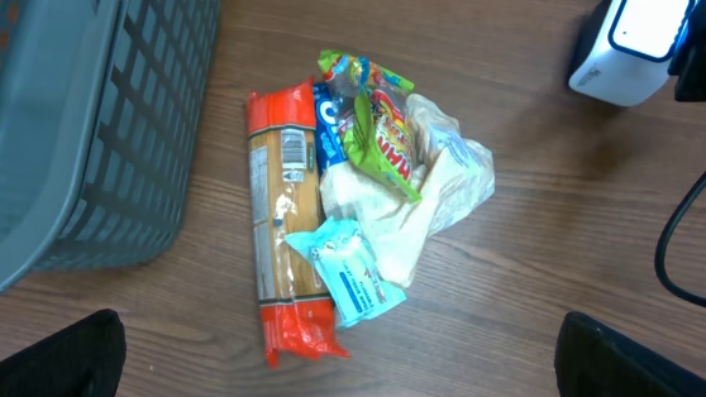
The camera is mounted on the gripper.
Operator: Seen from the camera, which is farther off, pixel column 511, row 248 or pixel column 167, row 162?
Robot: pixel column 511, row 248
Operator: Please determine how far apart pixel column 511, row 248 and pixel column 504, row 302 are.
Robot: 0.06 m
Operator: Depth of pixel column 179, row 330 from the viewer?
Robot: 0.43 m
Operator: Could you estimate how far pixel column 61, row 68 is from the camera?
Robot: 0.49 m
